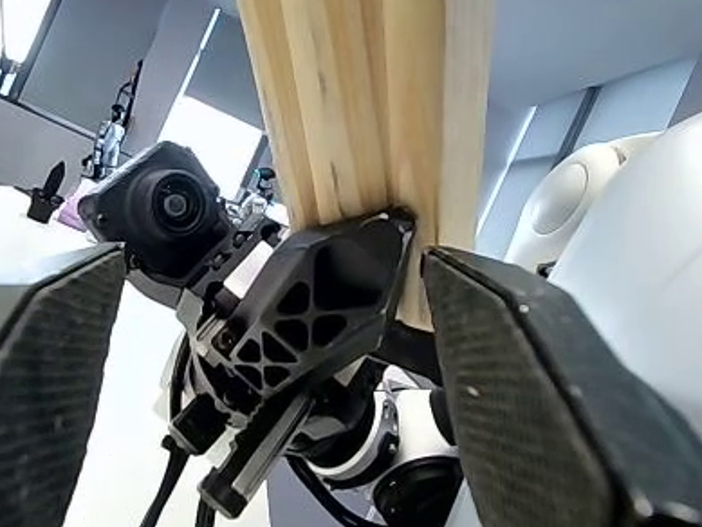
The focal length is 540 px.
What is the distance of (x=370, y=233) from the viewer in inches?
4.26

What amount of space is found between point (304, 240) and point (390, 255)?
0.019 metres

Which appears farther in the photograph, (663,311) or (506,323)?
(663,311)

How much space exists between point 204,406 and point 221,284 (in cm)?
5.6

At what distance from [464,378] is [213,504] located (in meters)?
0.095

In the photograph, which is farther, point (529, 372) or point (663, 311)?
point (663, 311)

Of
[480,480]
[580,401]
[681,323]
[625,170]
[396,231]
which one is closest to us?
[580,401]

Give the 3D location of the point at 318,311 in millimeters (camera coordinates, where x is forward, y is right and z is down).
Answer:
(119, -7, 10)

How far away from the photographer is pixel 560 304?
7.2 cm

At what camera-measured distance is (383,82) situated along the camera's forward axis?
0.093 meters

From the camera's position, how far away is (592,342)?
2.66 inches

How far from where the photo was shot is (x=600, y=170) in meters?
0.278

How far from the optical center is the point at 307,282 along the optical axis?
0.116m

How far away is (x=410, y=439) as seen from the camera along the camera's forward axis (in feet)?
0.965

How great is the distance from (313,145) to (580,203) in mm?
215

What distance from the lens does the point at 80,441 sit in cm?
7.8

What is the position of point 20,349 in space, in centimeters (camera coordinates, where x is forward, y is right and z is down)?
(6.0, -3.8, 1.0)

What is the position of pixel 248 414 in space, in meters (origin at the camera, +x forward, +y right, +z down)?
(0.171, -0.032, 0.047)

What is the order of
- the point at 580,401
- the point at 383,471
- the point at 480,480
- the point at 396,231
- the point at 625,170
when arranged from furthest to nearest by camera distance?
the point at 383,471 → the point at 625,170 → the point at 396,231 → the point at 480,480 → the point at 580,401

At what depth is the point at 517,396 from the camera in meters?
0.068

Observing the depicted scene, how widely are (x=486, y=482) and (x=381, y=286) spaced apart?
0.143ft

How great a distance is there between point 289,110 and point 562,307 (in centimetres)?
6.1

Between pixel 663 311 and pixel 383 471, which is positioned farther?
pixel 383 471
